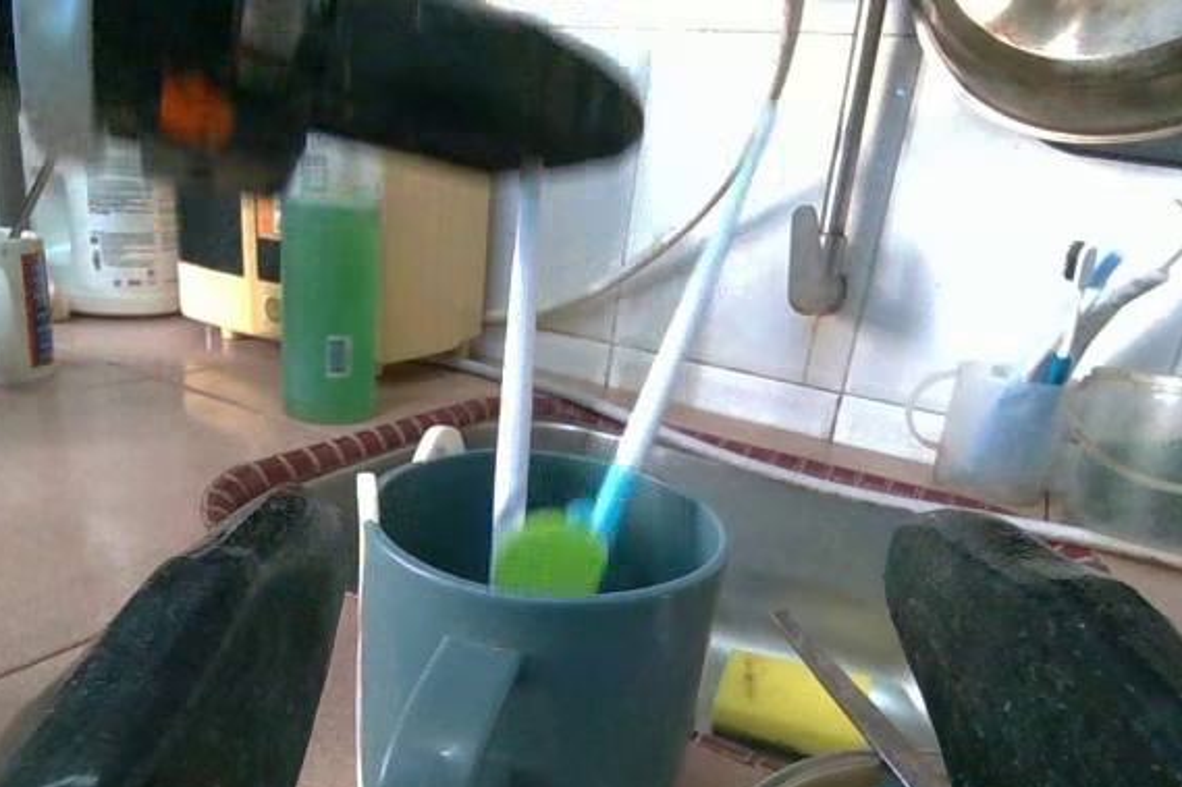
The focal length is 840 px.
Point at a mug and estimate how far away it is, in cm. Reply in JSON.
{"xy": [526, 721], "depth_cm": 15.0}
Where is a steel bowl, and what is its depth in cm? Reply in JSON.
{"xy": [1072, 71], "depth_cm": 45.3}
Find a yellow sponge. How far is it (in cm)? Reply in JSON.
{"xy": [771, 700], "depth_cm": 52.9}
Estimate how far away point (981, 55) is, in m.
0.486
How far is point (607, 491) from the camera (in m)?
0.191
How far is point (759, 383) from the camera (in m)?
0.652
